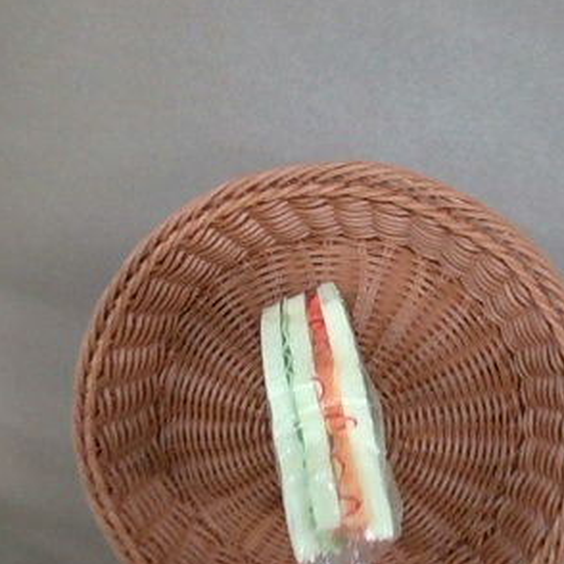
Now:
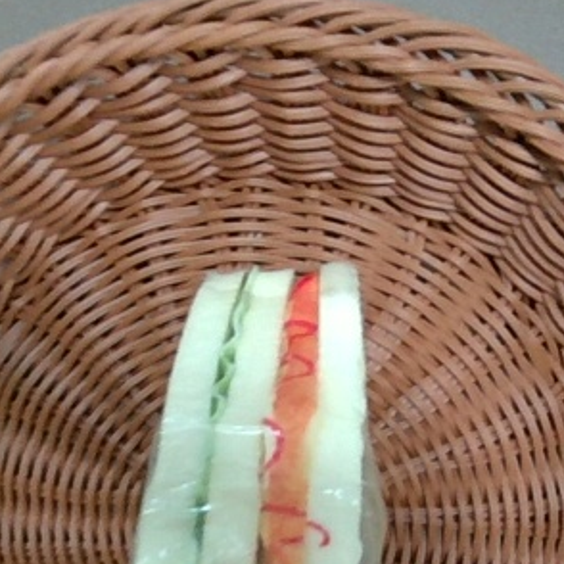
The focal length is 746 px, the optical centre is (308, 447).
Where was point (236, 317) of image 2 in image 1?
[284, 329]
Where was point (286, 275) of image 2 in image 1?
[301, 297]
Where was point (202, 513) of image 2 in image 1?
[299, 428]
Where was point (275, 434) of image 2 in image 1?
[319, 384]
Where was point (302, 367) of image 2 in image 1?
[322, 345]
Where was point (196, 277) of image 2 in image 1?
[257, 307]
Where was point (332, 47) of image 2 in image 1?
[286, 188]
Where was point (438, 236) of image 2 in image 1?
[375, 242]
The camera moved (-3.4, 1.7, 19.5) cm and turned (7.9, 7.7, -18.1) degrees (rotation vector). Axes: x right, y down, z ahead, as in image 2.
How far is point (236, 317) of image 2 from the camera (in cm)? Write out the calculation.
In image 1: (284, 329)
Lens distortion: small
With the camera's turn undone = (284, 329) rotated by (-7.9, -7.7, 18.1) degrees = (207, 413)
Parallax in y = 413 − 317 = 96 px
Pixels from centre = 413 − 447 = -34 px
Depth = (focal length × move down − pixels from centre × move ahead) / parallax = (746 × 1.7 − (-34) × 19.5) / 96 = (1268.2 − (-663)) / 96 = 1931.2 / 96 = 20.1 cm
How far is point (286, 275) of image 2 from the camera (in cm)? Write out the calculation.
In image 1: (301, 297)
Lens distortion: small
With the camera's turn undone = (301, 297) rotated by (-7.9, -7.7, 18.1) degrees = (233, 389)
Parallax in y = 389 − 275 = 114 px
Pixels from centre = 389 − 447 = -58 px
Depth = (focal length × move down − pixels from centre × move ahead) / parallax = (746 × 1.7 − (-58) × 19.5) / 114 = (1268.2 − (-1131)) / 114 = 2399.2 / 114 = 21.0 cm
